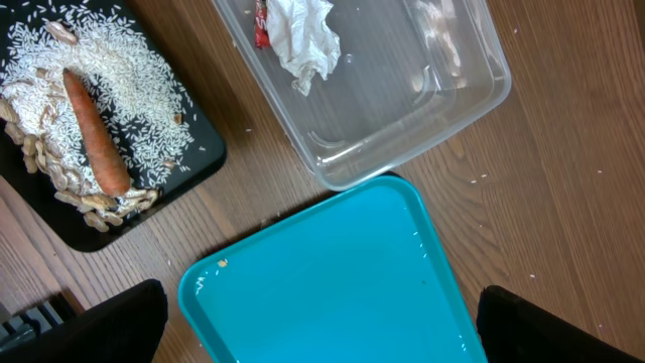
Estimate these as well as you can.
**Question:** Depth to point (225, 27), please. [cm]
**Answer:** 33.1

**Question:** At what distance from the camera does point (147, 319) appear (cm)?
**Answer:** 8.6

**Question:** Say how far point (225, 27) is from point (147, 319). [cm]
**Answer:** 31.7

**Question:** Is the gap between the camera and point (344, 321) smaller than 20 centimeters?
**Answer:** nope

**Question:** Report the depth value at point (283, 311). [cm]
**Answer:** 39.6

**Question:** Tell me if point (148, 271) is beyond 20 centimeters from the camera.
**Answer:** yep

